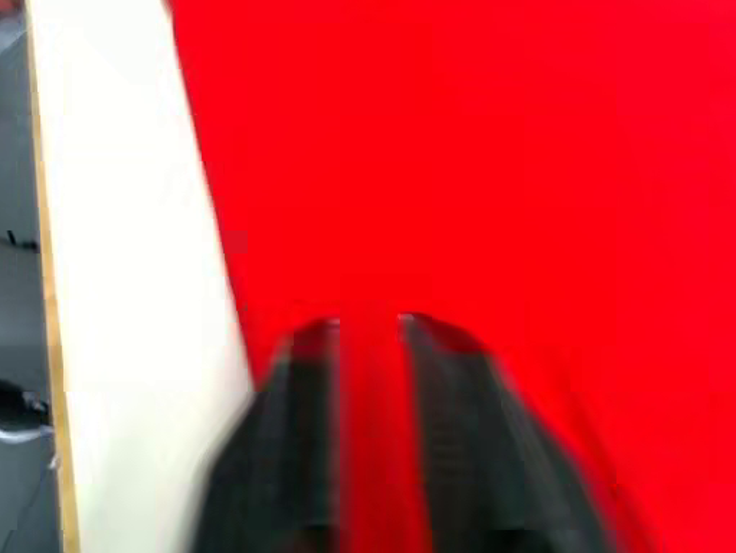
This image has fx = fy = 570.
(1) please estimate depth for the point at 553,455
Answer in meters. A rough figure will do. Answer in JSON.
Solution: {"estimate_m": 0.07}
(2) please estimate depth for the point at 56,10
Answer in meters. A rough figure will do. Answer in JSON.
Solution: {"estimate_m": 0.24}
(3) the point at 287,382 vs the point at 202,399, which is further away
Answer in JSON.
Solution: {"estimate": "point at 202,399"}
(4) Quick one: depth of the point at 532,143, in meters? A rough figure will do. Answer in JSON.
Solution: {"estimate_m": 0.17}
(5) Which of the point at 244,179 and the point at 452,5 is the camera farther from? Answer in JSON.
Solution: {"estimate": "point at 452,5"}
(6) If I drew a straight line from the point at 244,179 to the point at 202,399, how long would it be, in meters? A rough figure will do. Answer in JSON.
Solution: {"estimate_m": 0.07}
